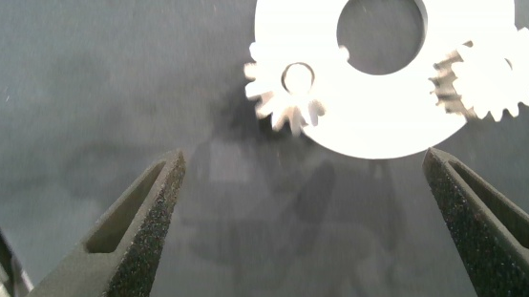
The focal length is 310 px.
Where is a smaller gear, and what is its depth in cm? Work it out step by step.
Pixel: (486, 80)
Opposite edges: (479, 38), (503, 113)
Size in the image = sqrt((503 - 479)^2 + (113 - 38)^2) = 79 px
Real size: about 3.7 cm
Depth = focal length * real size / size in the image = 310 * 3.7 / 79 = 14.5 cm
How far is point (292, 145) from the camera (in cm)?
18.5
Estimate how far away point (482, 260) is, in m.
0.086
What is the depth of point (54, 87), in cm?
18.3
